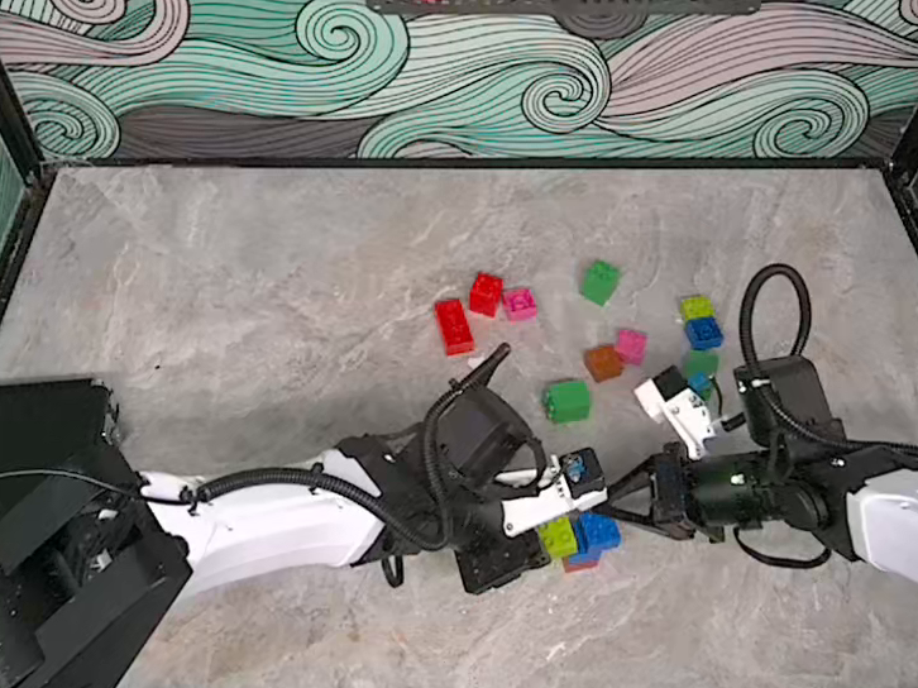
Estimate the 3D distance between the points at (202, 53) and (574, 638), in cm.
79.7
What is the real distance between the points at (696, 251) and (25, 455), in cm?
79.4
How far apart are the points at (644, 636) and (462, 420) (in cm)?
33.0
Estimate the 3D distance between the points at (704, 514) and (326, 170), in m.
0.672
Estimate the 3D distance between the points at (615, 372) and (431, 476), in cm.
39.9
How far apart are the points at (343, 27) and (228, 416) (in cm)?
48.4
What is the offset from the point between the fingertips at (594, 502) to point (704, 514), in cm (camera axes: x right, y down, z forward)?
7.8, -1.1, -7.2
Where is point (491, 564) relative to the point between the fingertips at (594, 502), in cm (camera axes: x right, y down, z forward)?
-9.9, 3.0, -7.5
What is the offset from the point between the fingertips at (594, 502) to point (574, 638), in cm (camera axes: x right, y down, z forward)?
-1.7, 12.7, 0.9
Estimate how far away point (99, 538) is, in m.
0.507
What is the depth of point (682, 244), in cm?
114.9
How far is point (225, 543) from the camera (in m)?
0.500
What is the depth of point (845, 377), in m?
1.024
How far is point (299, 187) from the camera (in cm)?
121.3
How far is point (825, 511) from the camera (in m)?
0.652
